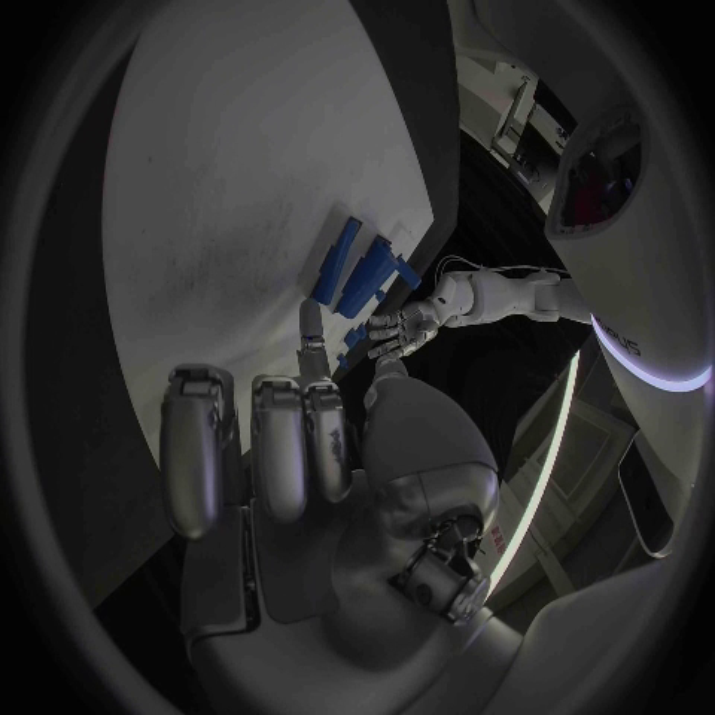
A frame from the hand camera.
camera proximity point (396, 167) vs point (303, 175): point (303, 175)
larger camera distance point (490, 210) or point (301, 277): point (490, 210)
point (371, 163) depth (meters): 0.115
